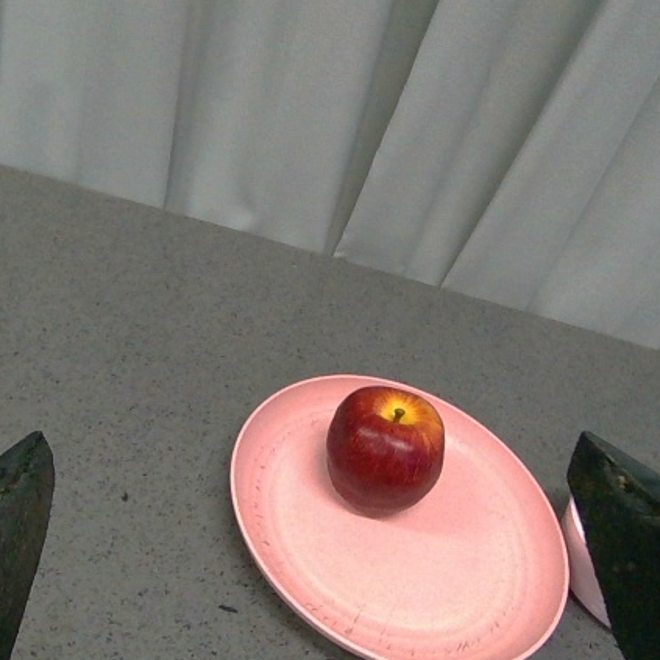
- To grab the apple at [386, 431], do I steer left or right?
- Should be right.
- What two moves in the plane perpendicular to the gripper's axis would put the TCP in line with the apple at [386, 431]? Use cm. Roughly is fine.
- To line the gripper up with the apple at [386, 431] in its own frame, it should move 7 cm to the right and 17 cm down.
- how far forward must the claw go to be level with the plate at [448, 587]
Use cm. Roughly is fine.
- Roughly 18 cm ahead of the tips.
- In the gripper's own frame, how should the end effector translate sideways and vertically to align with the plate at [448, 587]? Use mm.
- To line the gripper up with the plate at [448, 587] in its own frame, it should move 115 mm to the right and 261 mm down.
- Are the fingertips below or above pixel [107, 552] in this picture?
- In the picture, the fingertips are above pixel [107, 552].
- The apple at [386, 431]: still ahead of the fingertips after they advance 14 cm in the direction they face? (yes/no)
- Yes.
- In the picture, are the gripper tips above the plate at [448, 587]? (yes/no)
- Yes.
